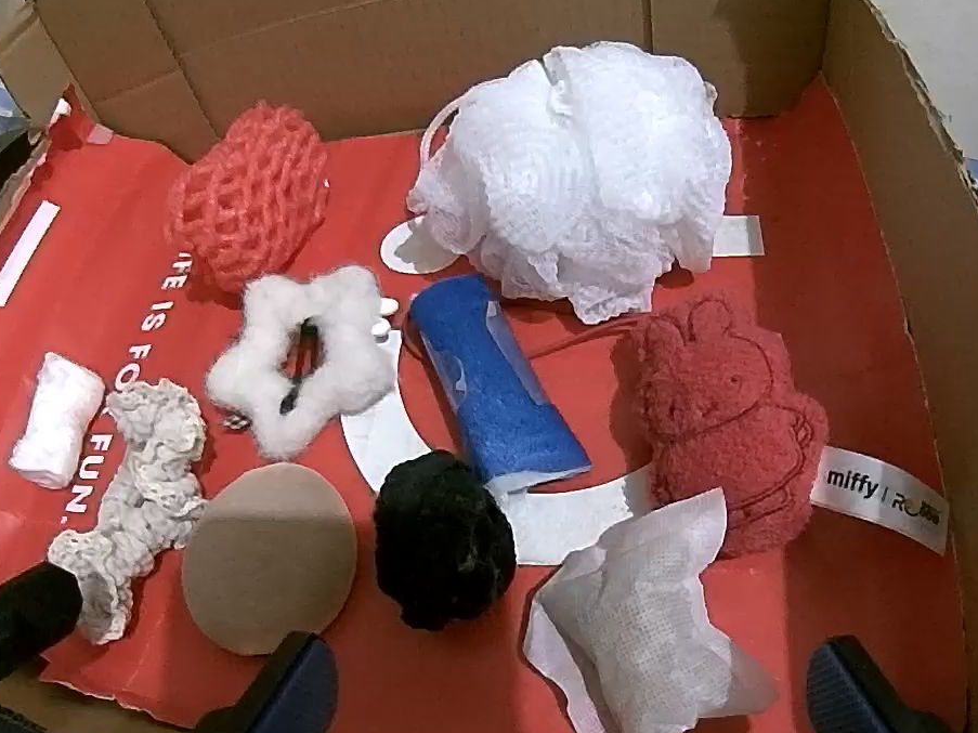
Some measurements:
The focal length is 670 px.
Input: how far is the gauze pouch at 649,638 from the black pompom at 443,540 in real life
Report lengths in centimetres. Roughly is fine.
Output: 5 cm
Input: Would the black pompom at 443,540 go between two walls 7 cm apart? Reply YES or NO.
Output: YES
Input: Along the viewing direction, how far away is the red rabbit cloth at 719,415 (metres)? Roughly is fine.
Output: 0.15 m
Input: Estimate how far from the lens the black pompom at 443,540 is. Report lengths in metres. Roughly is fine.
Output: 0.14 m
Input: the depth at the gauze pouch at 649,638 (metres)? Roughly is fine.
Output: 0.13 m
